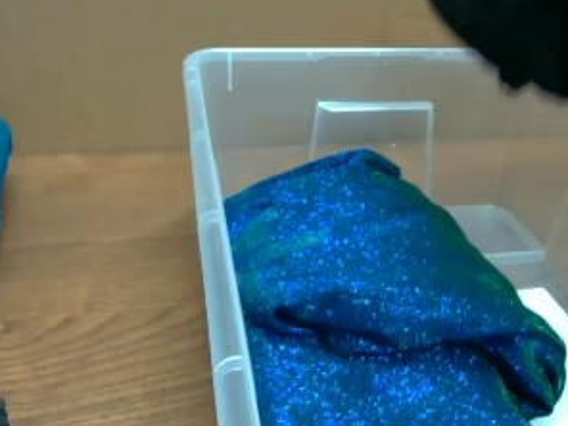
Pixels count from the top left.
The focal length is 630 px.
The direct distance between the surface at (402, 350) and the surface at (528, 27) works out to six inches.
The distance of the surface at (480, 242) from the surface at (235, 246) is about eight inches.
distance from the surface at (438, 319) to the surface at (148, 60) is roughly sixteen inches
